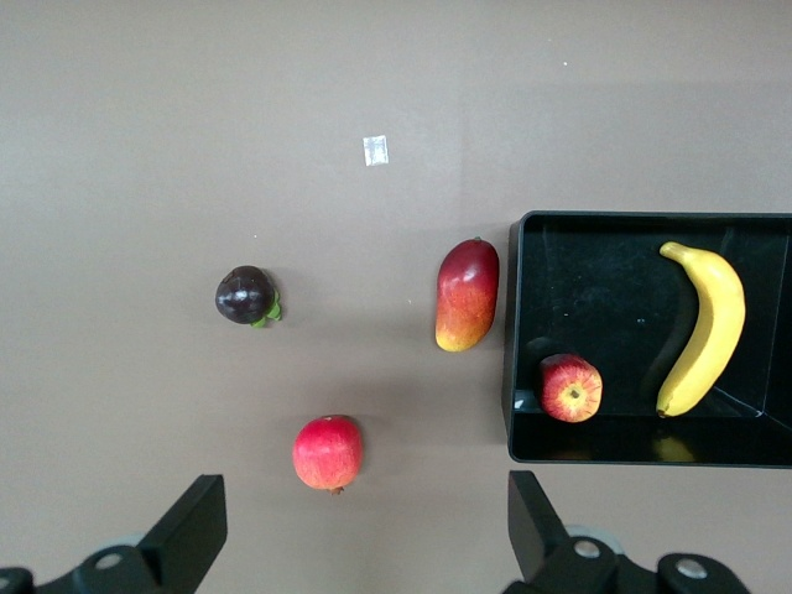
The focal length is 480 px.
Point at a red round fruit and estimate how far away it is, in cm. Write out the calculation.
Location: (327, 453)
Edges: (328, 416), (328, 490)
Span in the image = 490 - 416 = 74 px
True span ≈ 7.8 cm
Distance from the camera = focal length · true span / span in the image = 480 · 7.8 / 74 = 50.6 cm
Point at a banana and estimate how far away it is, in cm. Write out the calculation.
Location: (707, 323)
Edges: (700, 399), (703, 250)
Span in the image = √((703 - 700)² + (399 - 250)²) = 149 px
True span ≈ 16.1 cm
Distance from the camera = focal length · true span / span in the image = 480 · 16.1 / 149 = 51.9 cm
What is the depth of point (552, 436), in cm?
50.3
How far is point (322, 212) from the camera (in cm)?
52.7
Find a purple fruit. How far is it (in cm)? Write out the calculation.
Location: (244, 295)
Edges: (216, 289), (278, 301)
Span in the image = √((278 - 216)² + (301 - 289)²) = 63 px
True span ≈ 6.5 cm
Distance from the camera = focal length · true span / span in the image = 480 · 6.5 / 63 = 49.5 cm
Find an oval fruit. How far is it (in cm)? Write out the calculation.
Location: (467, 295)
Edges: (463, 350), (470, 239)
Span in the image = √((470 - 463)² + (350 - 239)²) = 111 px
True span ≈ 11.6 cm
Distance from the camera = focal length · true span / span in the image = 480 · 11.6 / 111 = 50.2 cm
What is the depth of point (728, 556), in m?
0.579
